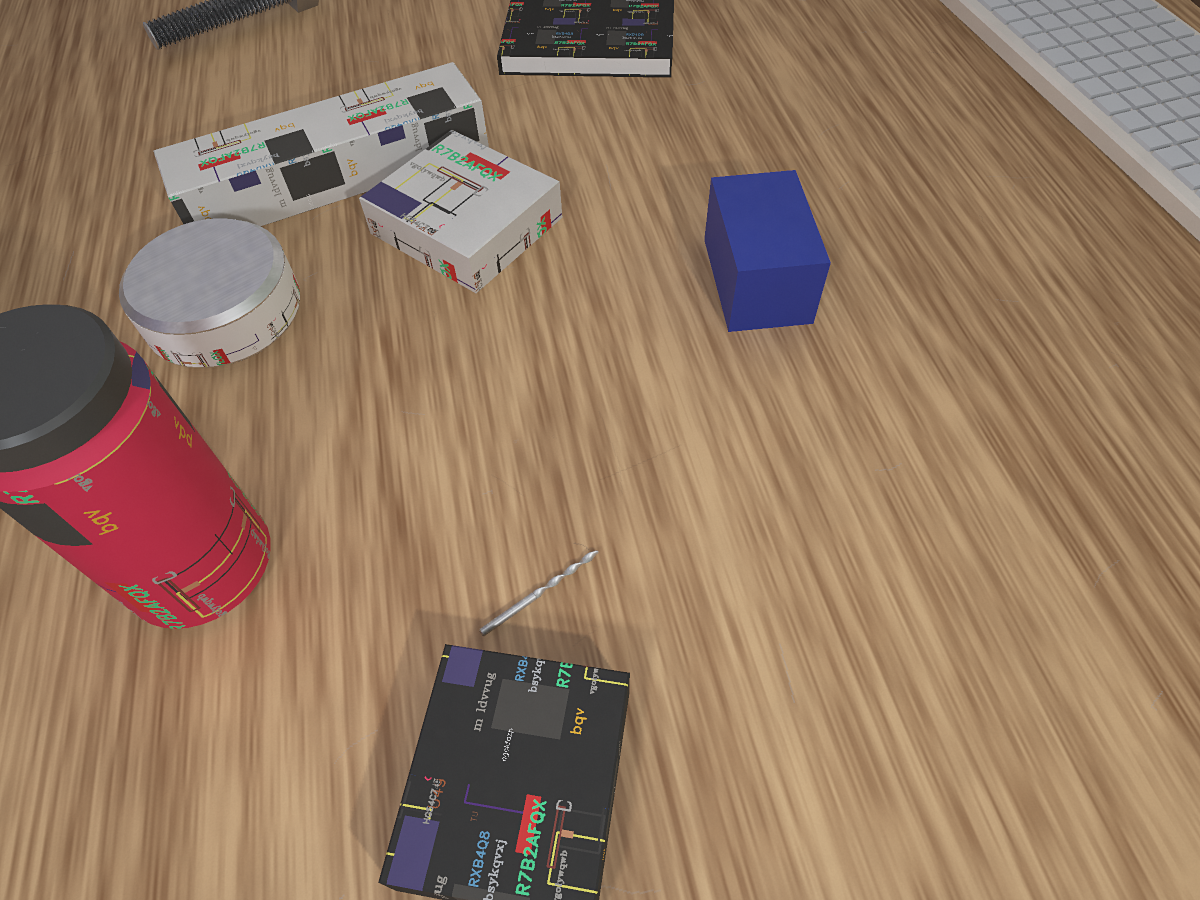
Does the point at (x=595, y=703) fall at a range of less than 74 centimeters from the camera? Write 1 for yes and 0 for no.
1
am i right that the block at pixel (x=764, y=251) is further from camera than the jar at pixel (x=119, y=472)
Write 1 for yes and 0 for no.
1
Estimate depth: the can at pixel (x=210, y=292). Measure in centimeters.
42 centimeters
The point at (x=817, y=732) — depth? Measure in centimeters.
32 centimeters
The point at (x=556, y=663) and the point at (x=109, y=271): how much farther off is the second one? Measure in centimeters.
17 centimeters
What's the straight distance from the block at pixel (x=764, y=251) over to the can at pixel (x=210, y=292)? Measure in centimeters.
28 centimeters
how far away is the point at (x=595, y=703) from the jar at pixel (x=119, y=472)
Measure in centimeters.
18 centimeters
